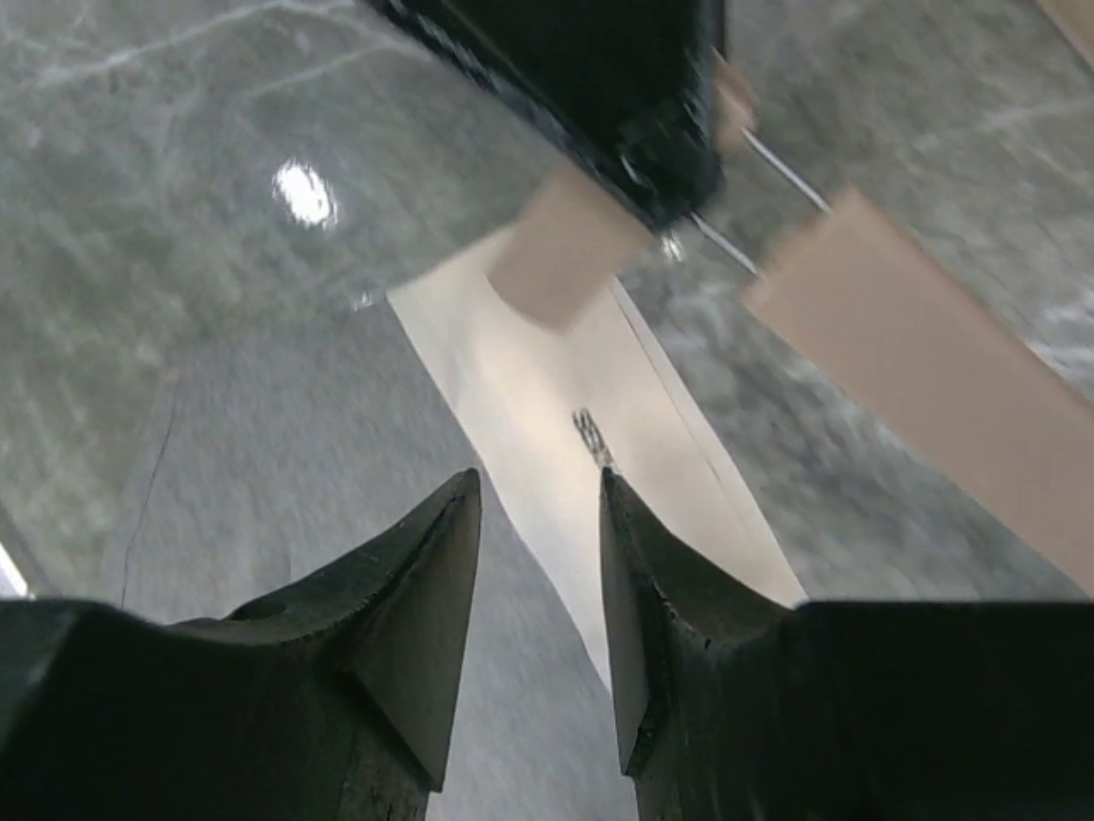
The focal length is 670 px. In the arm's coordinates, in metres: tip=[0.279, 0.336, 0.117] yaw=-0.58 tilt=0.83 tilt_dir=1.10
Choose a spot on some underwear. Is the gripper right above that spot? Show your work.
Underwear: pixel (547, 394)
Going straight down, the gripper lands at: (581, 442)
Gap right in the image ≈ -0.012 m
Gap up in the image ≈ 0.018 m
Image right, in the arm's axes = (cos(yaw), sin(yaw)) = (cos(-0.58), sin(-0.58)) = (0.836, -0.548)
Image up, in the arm's axes = (-sin(yaw), cos(yaw)) = (0.548, 0.836)
Move = gap right × image right + gap up × image up = -0.012 × (0.836, -0.548) + 0.018 × (0.548, 0.836) = (0.000, 0.022) m
Target = tip + move = (0.279, 0.336) + (0.000, 0.022) = (0.279, 0.358) m
Distance to move = √(0.000² + 0.022²) = 0.022 m
Lined up (within 0.02 m)? 0.022 ≥ 0.02, so no
